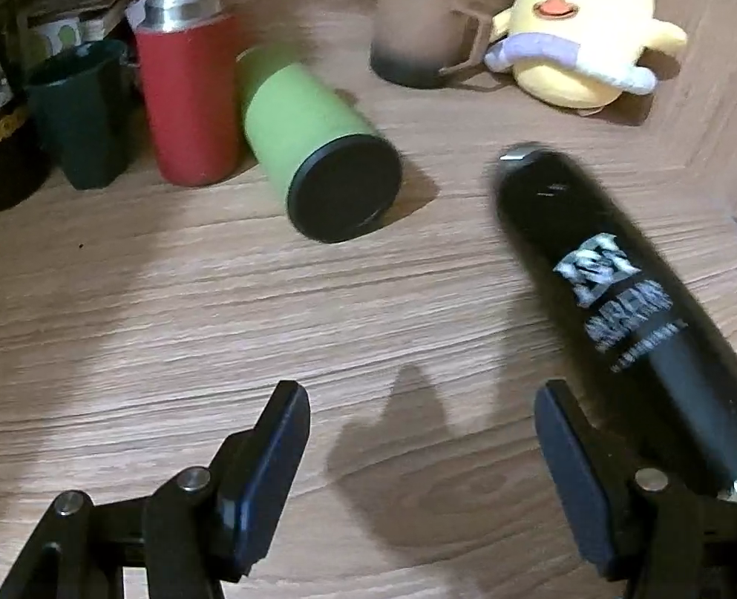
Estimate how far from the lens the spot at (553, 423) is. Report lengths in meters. 0.099 m
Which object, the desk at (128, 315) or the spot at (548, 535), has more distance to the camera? the desk at (128, 315)
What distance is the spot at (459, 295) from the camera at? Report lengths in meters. 0.233 m
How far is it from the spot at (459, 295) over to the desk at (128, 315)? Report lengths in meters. 0.171 m
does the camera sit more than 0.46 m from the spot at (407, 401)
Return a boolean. false
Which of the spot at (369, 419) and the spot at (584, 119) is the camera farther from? the spot at (584, 119)
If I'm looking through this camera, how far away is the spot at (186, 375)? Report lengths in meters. 0.190 m
